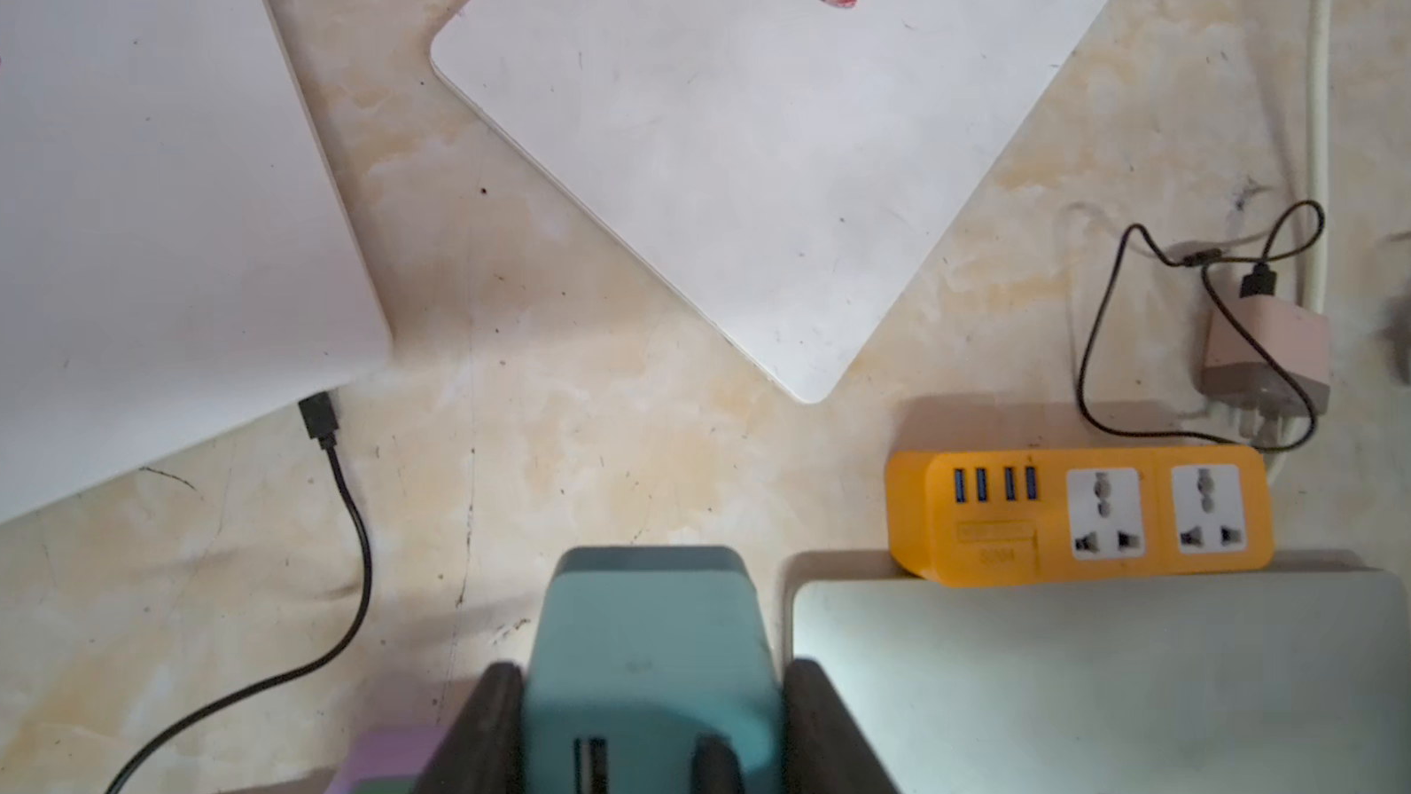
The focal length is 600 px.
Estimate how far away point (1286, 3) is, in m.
0.327
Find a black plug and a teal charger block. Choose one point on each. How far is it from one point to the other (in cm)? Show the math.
Black plug: at (316, 408), depth ≈ 22.5 cm
Teal charger block: at (653, 666), depth ≈ 9.3 cm
Offset across the image ≈ 12.8 cm
Depth offset = 22.5 − 9.3 = 13.2 cm
Straight-line distance = √(offset across the image² + depth offset²) = √(12.8² + 13.2²) = 18.4 cm
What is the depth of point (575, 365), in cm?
25.0
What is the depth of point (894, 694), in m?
0.240
